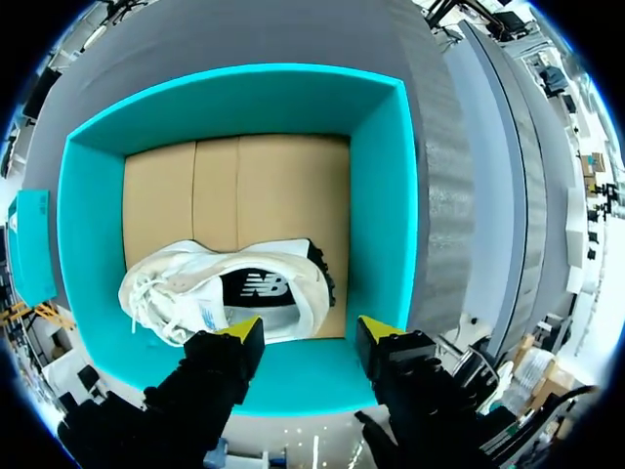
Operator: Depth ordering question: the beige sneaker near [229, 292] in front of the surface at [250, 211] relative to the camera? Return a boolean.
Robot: True
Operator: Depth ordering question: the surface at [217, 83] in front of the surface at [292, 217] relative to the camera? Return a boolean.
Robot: True
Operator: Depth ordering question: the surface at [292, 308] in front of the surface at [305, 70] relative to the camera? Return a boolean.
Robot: False
